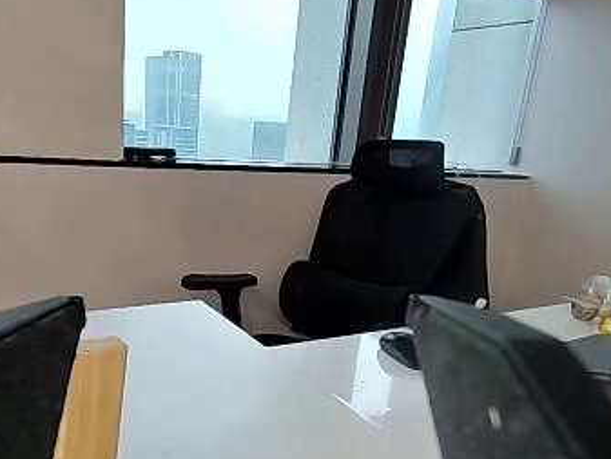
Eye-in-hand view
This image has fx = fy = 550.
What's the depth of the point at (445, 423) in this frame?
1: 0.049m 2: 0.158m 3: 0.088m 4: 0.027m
3
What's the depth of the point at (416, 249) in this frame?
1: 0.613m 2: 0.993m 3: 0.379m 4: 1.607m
4
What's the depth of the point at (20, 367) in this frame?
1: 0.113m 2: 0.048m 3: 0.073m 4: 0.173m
3
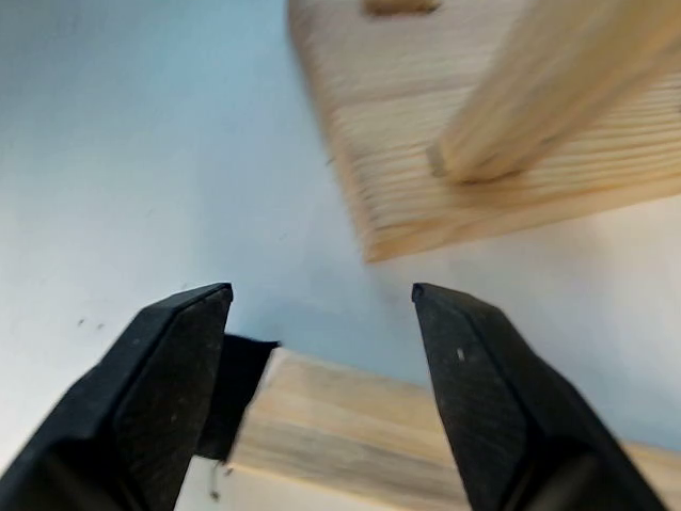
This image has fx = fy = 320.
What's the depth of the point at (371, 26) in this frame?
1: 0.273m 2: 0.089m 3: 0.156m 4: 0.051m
3
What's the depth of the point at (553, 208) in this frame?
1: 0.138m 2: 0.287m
1
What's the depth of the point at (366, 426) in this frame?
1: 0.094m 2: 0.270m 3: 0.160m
1
